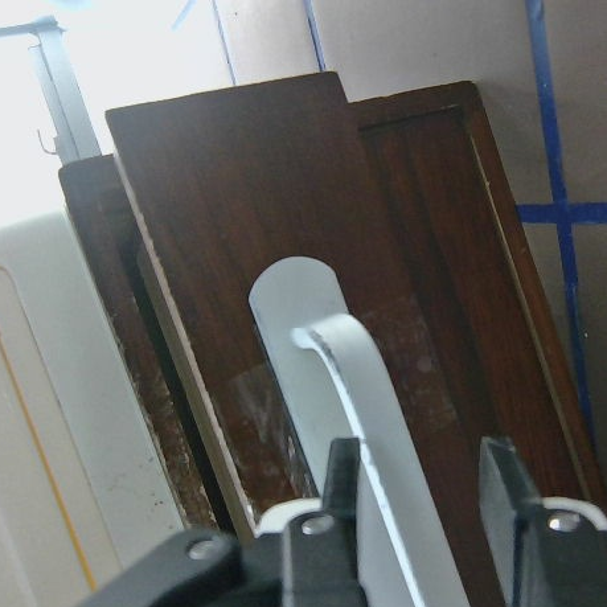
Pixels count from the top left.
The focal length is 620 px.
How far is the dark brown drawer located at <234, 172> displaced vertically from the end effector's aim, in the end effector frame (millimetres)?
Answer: up by 75 millimetres
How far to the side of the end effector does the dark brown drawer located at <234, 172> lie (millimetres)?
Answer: left by 59 millimetres
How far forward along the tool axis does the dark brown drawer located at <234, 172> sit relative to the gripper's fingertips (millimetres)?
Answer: 58 millimetres
